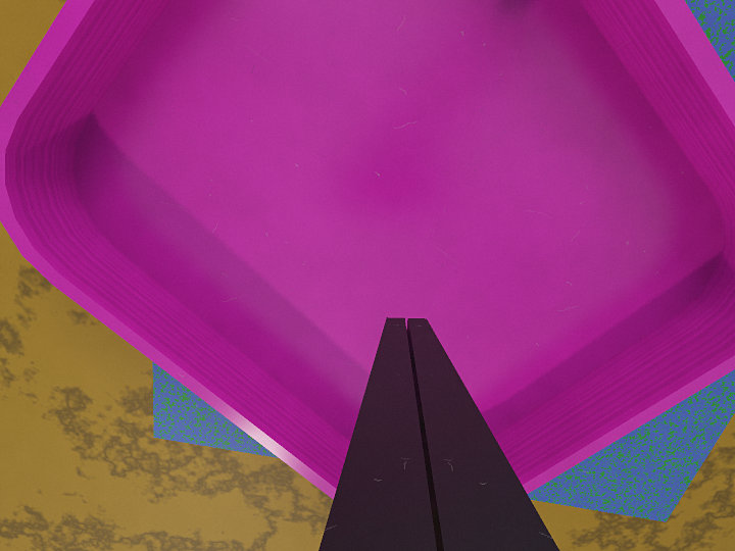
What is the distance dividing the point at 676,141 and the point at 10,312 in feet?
1.107

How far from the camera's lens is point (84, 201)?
7.65 inches

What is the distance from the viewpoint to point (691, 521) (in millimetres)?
259

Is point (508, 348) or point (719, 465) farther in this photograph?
point (719, 465)

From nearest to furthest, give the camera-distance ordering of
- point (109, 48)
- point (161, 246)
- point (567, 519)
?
point (109, 48) < point (161, 246) < point (567, 519)

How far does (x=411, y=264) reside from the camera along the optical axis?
0.657ft

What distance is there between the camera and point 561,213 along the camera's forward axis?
0.189 m

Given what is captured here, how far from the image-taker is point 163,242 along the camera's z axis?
200mm

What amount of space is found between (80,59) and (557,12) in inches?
7.11

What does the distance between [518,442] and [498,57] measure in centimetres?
18.8

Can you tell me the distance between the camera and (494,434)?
0.236 metres

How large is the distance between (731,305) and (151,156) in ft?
0.882

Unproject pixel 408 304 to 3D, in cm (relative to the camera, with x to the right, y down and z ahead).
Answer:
(2.1, 1.5, 20.8)

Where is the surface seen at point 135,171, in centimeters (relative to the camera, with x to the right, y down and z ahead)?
(-10.7, -4.8, 18.9)

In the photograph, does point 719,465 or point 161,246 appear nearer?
point 161,246

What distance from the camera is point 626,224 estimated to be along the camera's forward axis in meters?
0.190

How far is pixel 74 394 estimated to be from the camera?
0.787ft

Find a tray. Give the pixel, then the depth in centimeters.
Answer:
(389, 200), 18.9 centimeters
